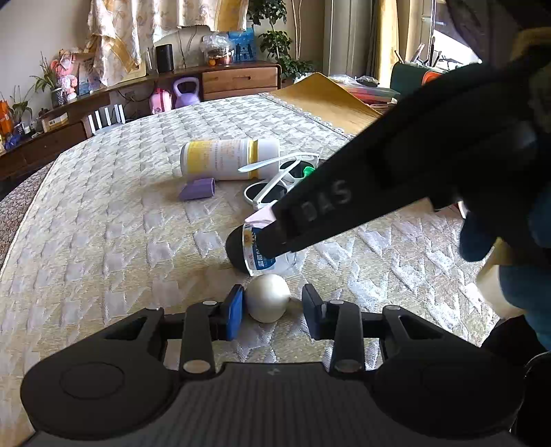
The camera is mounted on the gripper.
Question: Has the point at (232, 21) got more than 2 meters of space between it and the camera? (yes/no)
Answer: no

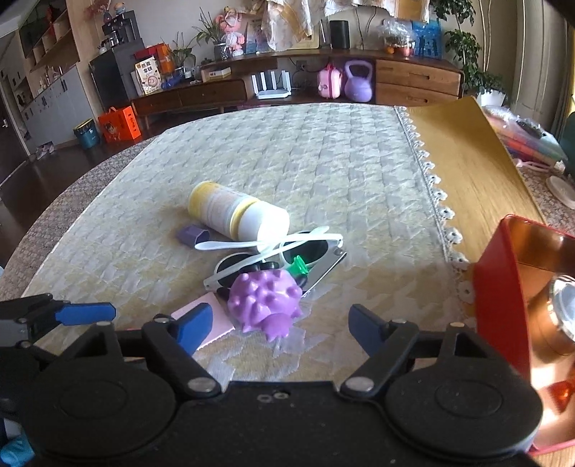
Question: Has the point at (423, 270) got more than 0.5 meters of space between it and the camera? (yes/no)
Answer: no

